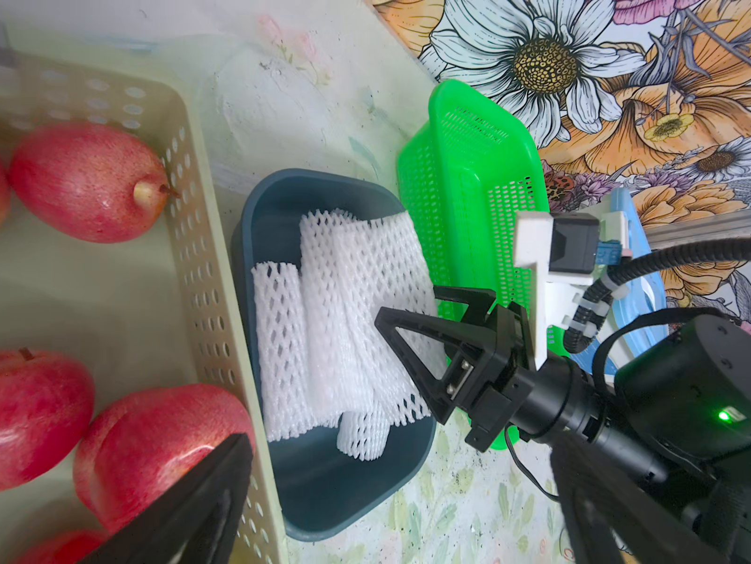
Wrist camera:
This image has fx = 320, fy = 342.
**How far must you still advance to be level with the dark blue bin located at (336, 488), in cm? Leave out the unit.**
9.3

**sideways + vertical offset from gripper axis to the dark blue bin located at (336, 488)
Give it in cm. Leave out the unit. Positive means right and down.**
(-5.7, 17.4)

